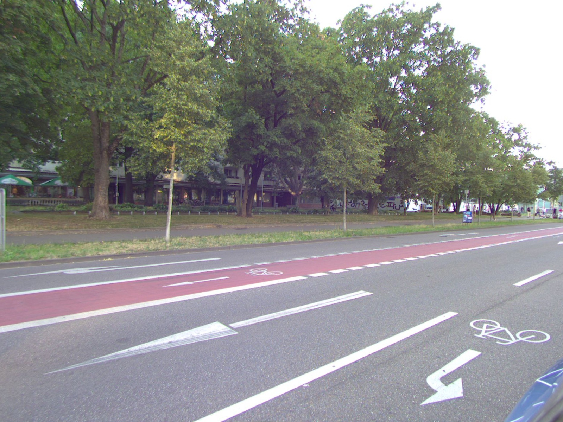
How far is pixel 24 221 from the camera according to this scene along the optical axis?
574 inches

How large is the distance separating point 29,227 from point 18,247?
411 centimetres

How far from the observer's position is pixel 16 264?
8155mm

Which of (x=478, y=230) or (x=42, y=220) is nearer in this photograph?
(x=42, y=220)

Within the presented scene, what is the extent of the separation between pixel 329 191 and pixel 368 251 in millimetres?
15781

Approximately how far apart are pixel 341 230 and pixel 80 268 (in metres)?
13.6

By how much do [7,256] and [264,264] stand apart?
639 cm

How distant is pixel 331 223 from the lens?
24632 mm

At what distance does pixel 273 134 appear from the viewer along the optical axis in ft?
58.2

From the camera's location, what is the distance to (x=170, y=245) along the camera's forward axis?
37.1 ft

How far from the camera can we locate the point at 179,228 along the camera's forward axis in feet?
56.1

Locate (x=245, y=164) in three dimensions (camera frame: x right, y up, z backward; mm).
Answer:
(-2298, 2835, -21700)

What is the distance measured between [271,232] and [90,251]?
880 cm

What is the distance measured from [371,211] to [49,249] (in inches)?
1124

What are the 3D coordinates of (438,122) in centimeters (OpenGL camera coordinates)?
(1167, 636, -2652)

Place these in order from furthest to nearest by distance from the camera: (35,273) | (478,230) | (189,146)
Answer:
1. (478,230)
2. (189,146)
3. (35,273)

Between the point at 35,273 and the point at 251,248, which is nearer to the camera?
the point at 35,273

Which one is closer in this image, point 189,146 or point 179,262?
point 179,262

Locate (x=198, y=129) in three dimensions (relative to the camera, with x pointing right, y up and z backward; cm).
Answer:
(-269, 254, -1122)

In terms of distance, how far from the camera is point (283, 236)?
606 inches

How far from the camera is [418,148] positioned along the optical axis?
92.8 ft

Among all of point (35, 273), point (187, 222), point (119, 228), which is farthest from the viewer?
point (187, 222)

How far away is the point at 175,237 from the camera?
13.7 meters
